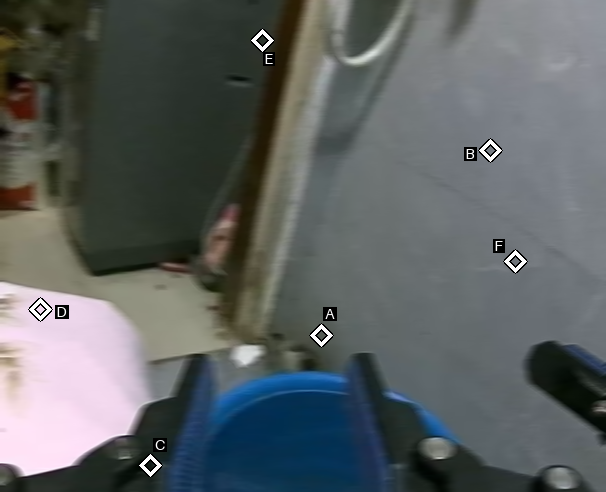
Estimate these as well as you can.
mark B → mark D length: 0.649 meters.
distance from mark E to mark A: 0.801 meters.
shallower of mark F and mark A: Mark F.
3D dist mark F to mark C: 0.652 meters.
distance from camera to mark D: 0.301 meters.
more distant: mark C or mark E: Mark E.
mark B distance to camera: 0.636 meters.
